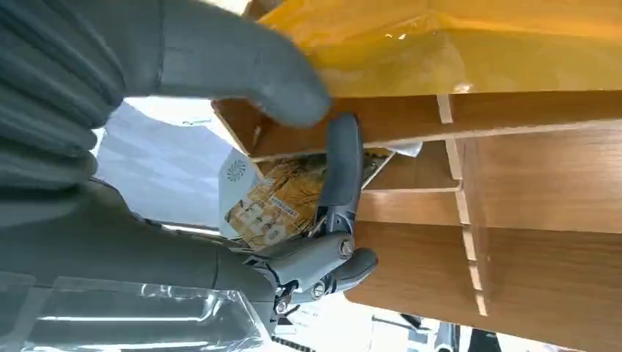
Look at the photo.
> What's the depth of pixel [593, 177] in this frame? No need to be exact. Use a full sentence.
The range from the camera to pixel [593, 177] is 6 inches.
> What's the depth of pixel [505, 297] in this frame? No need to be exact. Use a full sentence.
The range from the camera to pixel [505, 297] is 8 inches.
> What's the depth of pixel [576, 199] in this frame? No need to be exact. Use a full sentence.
The range from the camera to pixel [576, 199] is 7 inches.
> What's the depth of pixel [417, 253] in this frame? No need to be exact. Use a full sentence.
The range from the camera to pixel [417, 253] is 9 inches.
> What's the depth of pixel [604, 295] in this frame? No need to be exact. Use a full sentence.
The range from the camera to pixel [604, 295] is 7 inches.
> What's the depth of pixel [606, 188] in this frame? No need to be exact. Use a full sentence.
The range from the camera to pixel [606, 188] is 6 inches.
